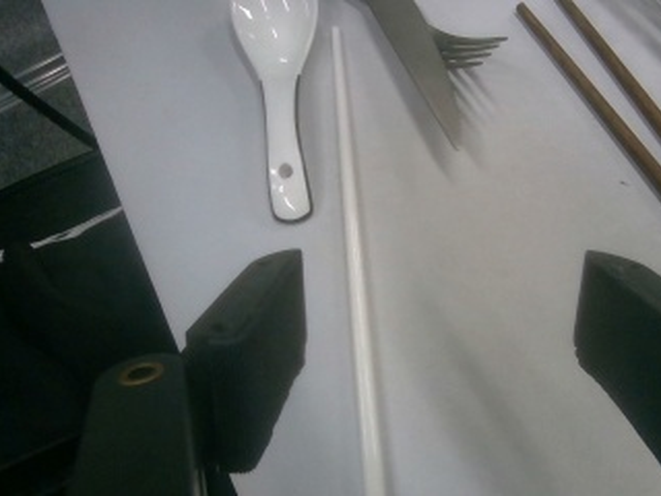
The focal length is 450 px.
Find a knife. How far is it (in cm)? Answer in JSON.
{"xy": [412, 23], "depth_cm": 21.0}
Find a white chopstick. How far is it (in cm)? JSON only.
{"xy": [362, 339], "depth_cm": 17.3}
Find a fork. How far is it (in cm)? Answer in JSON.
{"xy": [463, 50], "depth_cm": 21.3}
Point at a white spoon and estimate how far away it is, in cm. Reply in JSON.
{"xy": [273, 23], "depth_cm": 21.4}
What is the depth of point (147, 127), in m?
0.216
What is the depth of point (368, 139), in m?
0.203
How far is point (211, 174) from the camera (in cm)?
20.4
